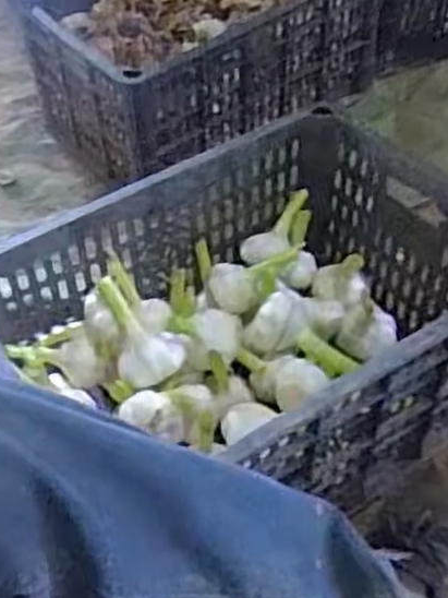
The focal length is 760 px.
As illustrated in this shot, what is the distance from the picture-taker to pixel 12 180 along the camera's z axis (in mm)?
1091

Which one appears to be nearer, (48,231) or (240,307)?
(48,231)

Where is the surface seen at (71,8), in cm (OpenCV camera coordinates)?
(-23.1, -44.1, 110.9)

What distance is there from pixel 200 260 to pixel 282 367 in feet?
0.531

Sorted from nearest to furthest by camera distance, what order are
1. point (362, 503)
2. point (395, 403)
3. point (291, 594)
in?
1. point (291, 594)
2. point (395, 403)
3. point (362, 503)

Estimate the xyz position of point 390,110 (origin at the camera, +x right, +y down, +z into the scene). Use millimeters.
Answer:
(263, -300, 1214)

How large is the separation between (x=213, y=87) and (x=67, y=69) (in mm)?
205

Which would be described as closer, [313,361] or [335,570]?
[335,570]

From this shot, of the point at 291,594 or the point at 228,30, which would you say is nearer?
the point at 291,594

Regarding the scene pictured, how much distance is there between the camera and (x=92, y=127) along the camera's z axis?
3.476 ft

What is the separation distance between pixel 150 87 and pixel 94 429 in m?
0.610

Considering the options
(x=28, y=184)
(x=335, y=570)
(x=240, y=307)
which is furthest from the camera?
(x=28, y=184)

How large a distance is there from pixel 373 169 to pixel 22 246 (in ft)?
1.227

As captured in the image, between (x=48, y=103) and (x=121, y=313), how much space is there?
50.5 cm

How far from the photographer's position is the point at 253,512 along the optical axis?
1.617 ft

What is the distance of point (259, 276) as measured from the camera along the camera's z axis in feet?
2.731

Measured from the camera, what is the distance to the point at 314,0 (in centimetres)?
100.9

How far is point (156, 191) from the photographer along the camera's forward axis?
29.83 inches

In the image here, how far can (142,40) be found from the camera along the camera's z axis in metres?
1.032

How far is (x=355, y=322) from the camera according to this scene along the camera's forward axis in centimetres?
82.8

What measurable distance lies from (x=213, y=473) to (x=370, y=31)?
2.805 ft

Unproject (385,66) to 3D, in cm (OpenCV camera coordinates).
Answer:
(25.1, -36.4, 118.8)

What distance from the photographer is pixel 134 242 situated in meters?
0.777
